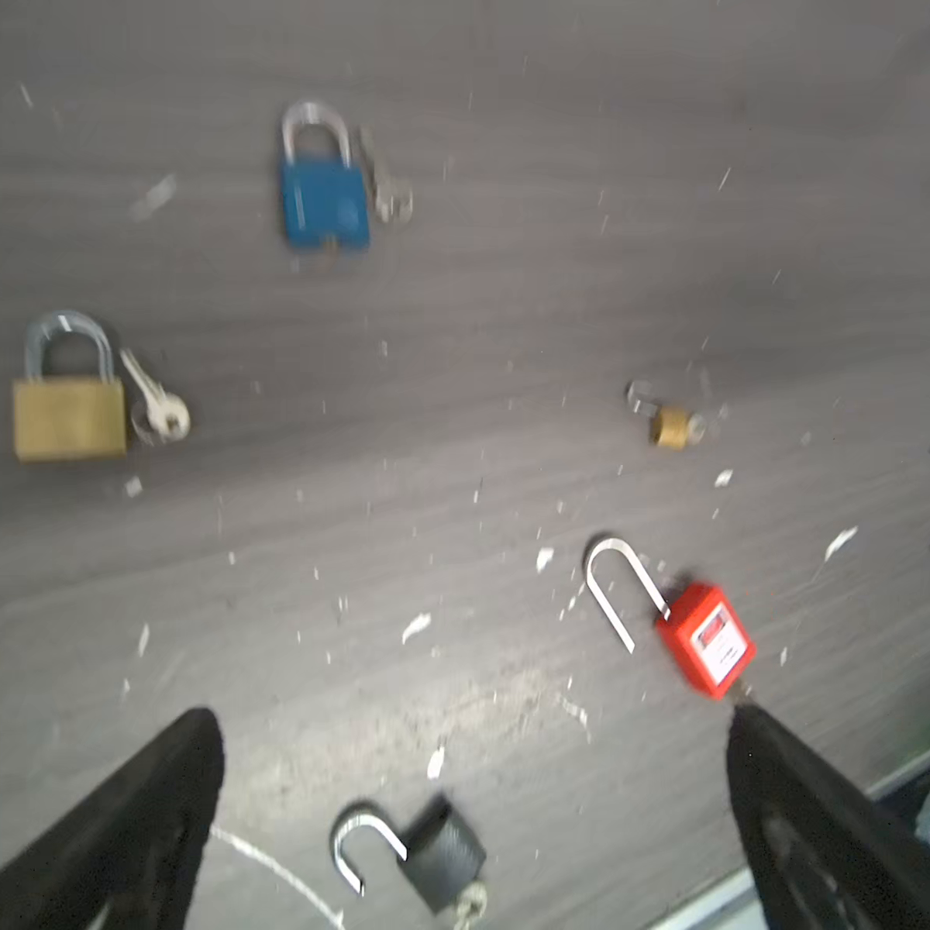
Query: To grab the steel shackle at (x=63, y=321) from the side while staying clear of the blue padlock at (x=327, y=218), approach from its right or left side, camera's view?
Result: Left.
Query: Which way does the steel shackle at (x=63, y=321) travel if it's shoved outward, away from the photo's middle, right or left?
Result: Left.
